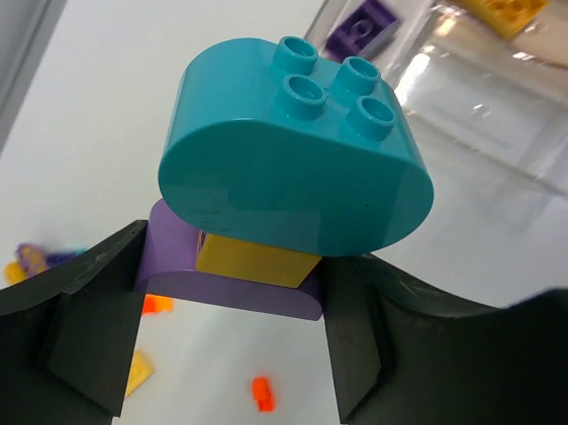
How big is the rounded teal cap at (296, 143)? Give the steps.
Actual span ≈ 5.4 cm
Endpoints: (172, 119), (425, 169)
Span in pixels = √((425 − 172)² + (169 − 119)²) = 258 px
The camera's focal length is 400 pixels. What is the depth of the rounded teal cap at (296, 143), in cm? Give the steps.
Depth = focal length × actual span ÷ span in pixels = 400 × 5.4 ÷ 258 = 8.4 cm
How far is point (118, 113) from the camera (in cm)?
44.8
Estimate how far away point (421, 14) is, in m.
0.352
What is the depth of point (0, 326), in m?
0.060
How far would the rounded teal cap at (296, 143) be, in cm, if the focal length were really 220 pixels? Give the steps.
Depth = focal length × actual span ÷ span in pixels = 220 × 5.4 ÷ 258 = 4.6 cm
